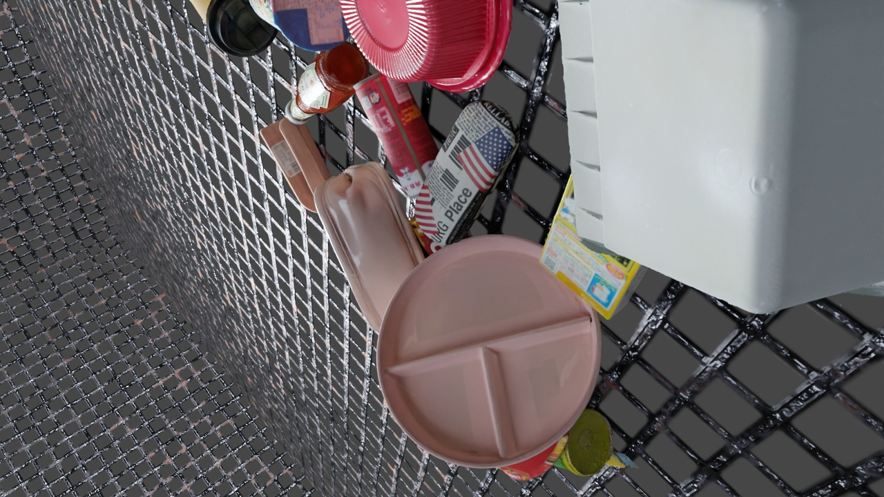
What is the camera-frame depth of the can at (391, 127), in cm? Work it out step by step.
Edges: (361, 80), (418, 195)
Actual size across the view ≈ 13.6 cm
Size in the image = √((418 - 361)² + (195 - 80)²) = 128 px
Focal length ≈ 630 px
Distance = focal length × actual size / size in the image = 630 × 13.6 / 128 = 66.9 cm
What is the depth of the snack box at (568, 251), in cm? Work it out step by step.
Edges: (571, 176), (609, 318)
Actual size across the view ≈ 12.6 cm
Size in the image = √((609 - 571)² + (318 - 176)²) = 147 px
Distance = focal length × actual size / size in the image = 630 × 12.6 / 147 = 54.0 cm
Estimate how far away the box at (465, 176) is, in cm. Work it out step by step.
Edges: (502, 107), (422, 246)
Actual size across the view ≈ 15.7 cm
Size in the image = √((502 - 422)² + (246 - 107)²) = 160 px
Distance = focal length × actual size / size in the image = 630 × 15.7 / 160 = 61.8 cm
